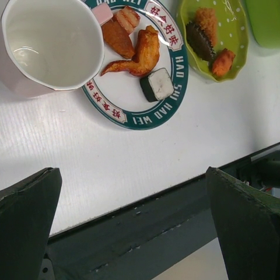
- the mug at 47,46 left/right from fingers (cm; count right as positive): -9.4
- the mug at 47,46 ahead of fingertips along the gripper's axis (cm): 17.2
